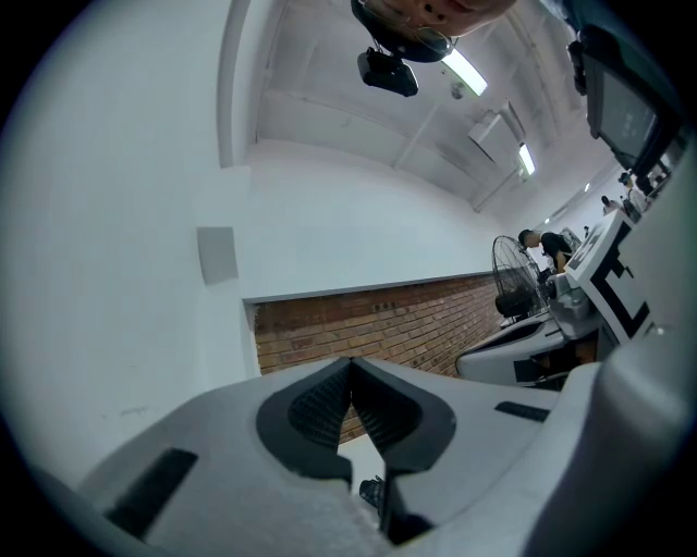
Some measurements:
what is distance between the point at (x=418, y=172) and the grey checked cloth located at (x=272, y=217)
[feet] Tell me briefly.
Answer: I don't see the grey checked cloth anywhere in the frame.
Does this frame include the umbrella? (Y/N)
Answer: N
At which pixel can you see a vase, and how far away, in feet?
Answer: This photo doesn't show any vase.
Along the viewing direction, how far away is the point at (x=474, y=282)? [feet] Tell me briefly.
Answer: It's roughly 5.7 feet from the lens.
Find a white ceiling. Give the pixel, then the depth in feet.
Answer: (x=359, y=132), 5.0 feet
